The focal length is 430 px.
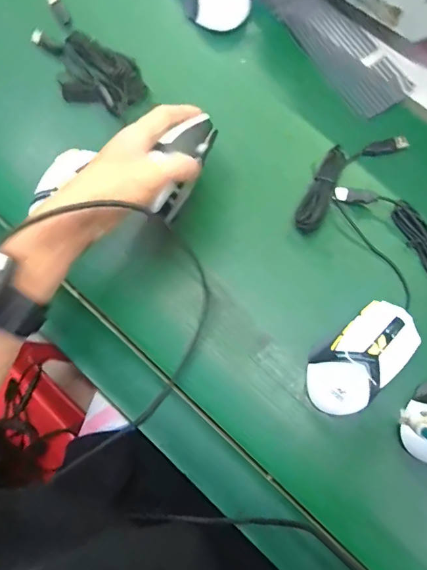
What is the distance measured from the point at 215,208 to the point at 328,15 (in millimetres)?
262

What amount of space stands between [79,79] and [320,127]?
290mm

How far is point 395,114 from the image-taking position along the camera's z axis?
1.613 feet

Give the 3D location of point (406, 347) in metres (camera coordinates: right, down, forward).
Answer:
(0.185, 0.061, 0.384)

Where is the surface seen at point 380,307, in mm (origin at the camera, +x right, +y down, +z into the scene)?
(163, 24, 397)

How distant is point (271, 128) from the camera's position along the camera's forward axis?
1.864 feet

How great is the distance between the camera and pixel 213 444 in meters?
0.395

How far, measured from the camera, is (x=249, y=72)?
0.569 m

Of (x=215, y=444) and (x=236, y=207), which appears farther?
(x=236, y=207)

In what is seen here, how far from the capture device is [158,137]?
1.352ft

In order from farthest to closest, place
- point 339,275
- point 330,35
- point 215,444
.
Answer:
point 330,35 > point 339,275 > point 215,444

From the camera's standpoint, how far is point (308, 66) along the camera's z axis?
1.801ft

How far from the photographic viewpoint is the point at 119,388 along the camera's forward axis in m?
0.425

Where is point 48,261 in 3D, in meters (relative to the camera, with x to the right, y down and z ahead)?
(-0.131, -0.016, 0.362)

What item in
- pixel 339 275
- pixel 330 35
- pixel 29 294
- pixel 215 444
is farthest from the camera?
pixel 330 35

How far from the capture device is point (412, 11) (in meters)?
0.469

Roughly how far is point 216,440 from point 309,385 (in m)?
0.104

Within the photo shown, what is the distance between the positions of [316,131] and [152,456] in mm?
459

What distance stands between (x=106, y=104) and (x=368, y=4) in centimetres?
31.5

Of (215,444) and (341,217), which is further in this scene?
(341,217)

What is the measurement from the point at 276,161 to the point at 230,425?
0.338m

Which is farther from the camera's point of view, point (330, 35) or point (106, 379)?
point (330, 35)

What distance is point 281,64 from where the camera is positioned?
560mm
